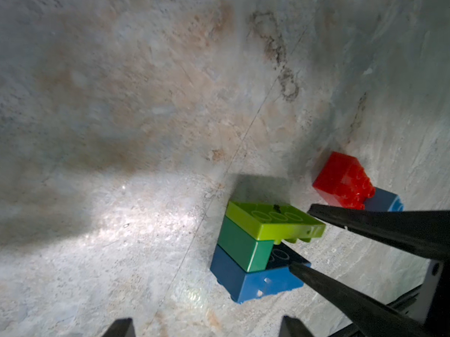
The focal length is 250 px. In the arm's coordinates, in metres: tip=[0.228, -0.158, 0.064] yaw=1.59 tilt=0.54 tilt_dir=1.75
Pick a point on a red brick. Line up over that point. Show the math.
Red brick: at (341, 179)
Where the gripper would land: (152, 246)
Gap right in the picture ≈ 0.142 m
Gap up in the picture ≈ 0.015 m
Picture right, in the arm's axes = (cos(yaw), sin(yaw)) = (cos(1.59), sin(1.59)) = (-0.019, 1.000)
Picture up, in the arm's axes = (-sin(yaw), cos(yaw)) = (-1.000, -0.019)
Move = gap right × picture right + gap up × picture up = 0.142 × (-0.019, 1.000) + 0.015 × (-1.000, -0.019) = (-0.018, 0.142) m
New position = tip + move = (0.228, -0.158) + (-0.018, 0.142) = (0.210, -0.016) m
Distance to move = √((-0.018)² + 0.142²) = 0.143 m
Lined up before the move (within 0.02 m)? 0.143 ≥ 0.02, so no
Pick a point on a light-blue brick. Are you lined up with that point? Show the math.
Light-blue brick: at (389, 202)
Where the gripper would land: (152, 246)
Gap right in the picture ≈ 0.182 m
Gap up in the picture ≈ -0.004 m
Picture right, in the arm's axes = (cos(yaw), sin(yaw)) = (cos(1.59), sin(1.59)) = (-0.019, 1.000)
Picture up, in the arm's axes = (-sin(yaw), cos(yaw)) = (-1.000, -0.019)
Move = gap right × picture right + gap up × picture up = 0.182 × (-0.019, 1.000) + (-0.004) × (-1.000, -0.019) = (0.001, 0.182) m
New position = tip + move = (0.228, -0.158) + (0.001, 0.182) = (0.229, 0.024) m
Distance to move = √(0.001² + 0.182²) = 0.182 m
Lined up (within 0.02 m)? 0.182 ≥ 0.02, so no
